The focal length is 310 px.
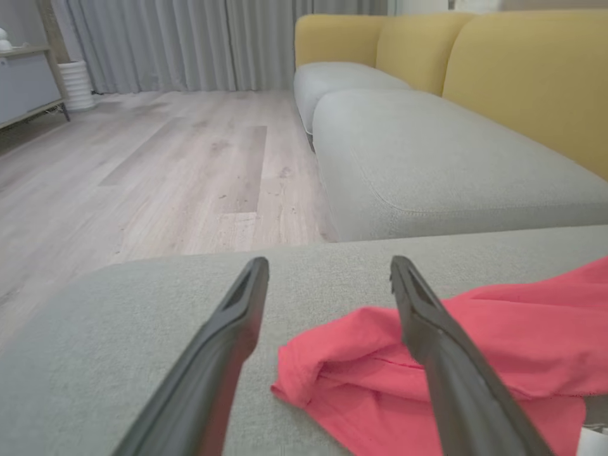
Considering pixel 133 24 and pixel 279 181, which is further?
pixel 133 24

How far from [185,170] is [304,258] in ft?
4.473

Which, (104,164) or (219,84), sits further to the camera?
(219,84)

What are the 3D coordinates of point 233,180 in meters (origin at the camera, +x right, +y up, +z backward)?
(-0.325, 0.221, -1.472)

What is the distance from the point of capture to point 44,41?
2516mm

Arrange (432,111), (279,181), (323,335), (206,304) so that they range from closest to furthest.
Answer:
(323,335)
(206,304)
(432,111)
(279,181)

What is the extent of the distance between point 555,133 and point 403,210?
2.029 feet

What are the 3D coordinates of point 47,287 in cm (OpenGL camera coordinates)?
(-71.8, -16.8, -88.5)

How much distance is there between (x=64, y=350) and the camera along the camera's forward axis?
0.279 meters

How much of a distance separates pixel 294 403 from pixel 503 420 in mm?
175

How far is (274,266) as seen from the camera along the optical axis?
1.195 ft

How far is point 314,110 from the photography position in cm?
144.0

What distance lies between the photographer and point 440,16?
1506 millimetres

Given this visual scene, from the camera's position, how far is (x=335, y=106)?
119.6 centimetres

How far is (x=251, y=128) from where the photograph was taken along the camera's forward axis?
2.166 meters

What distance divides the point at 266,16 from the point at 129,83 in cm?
157.2

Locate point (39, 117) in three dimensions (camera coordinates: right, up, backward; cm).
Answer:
(-208.9, 87.5, -254.1)

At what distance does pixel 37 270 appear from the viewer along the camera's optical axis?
3.132 ft

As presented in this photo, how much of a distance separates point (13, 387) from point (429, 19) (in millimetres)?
2008

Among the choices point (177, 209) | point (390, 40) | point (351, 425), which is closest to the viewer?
point (351, 425)

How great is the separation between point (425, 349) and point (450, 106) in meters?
1.259

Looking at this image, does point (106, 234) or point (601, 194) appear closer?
point (601, 194)

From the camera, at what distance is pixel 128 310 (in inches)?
12.35
